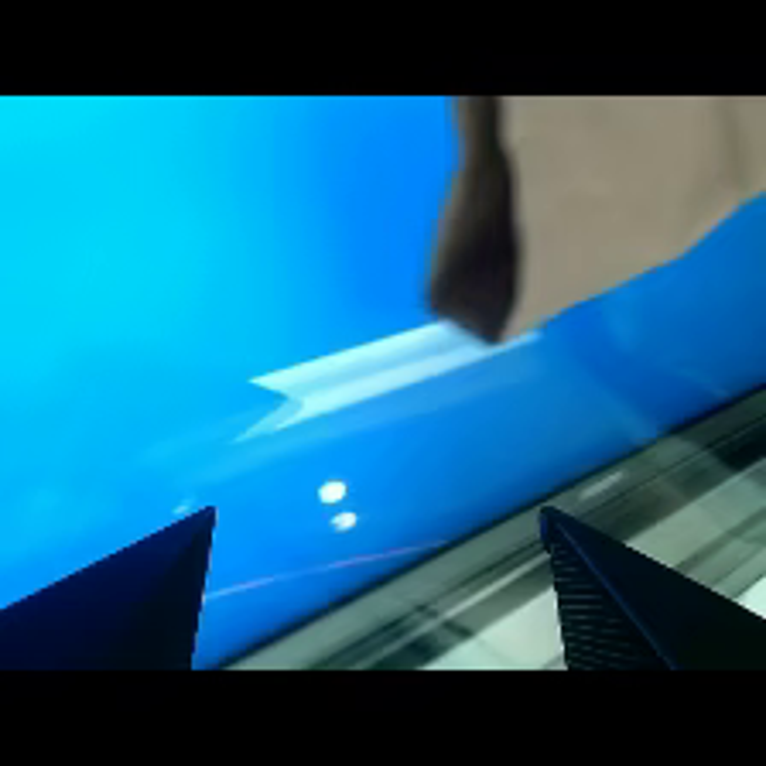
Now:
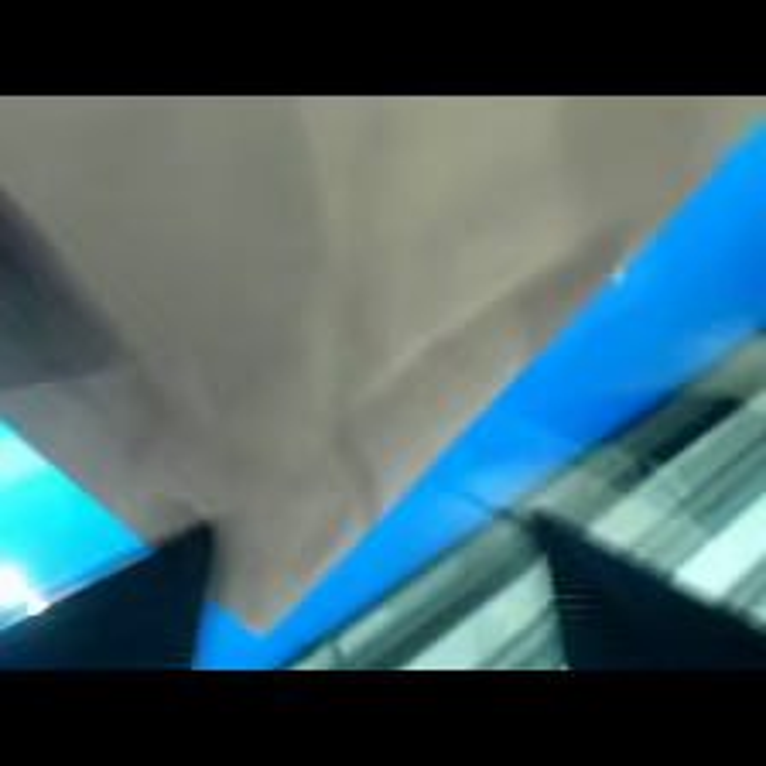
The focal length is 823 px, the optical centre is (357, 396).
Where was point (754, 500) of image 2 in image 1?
out of view
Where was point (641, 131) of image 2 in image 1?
out of view
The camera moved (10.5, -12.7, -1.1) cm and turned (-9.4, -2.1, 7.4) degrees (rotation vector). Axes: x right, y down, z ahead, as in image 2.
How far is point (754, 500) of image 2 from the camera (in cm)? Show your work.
In image 1: out of view, so can't triangulate
Depth by eye ≈ 40.9 cm
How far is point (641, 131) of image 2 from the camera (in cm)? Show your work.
In image 1: out of view, so can't triangulate
Depth by eye ≈ 28.9 cm
